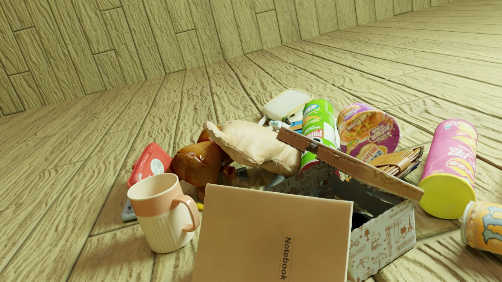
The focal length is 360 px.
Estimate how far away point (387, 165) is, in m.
0.577
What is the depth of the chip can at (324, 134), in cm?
71.3
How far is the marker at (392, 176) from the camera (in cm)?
60.9
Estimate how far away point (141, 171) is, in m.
0.731
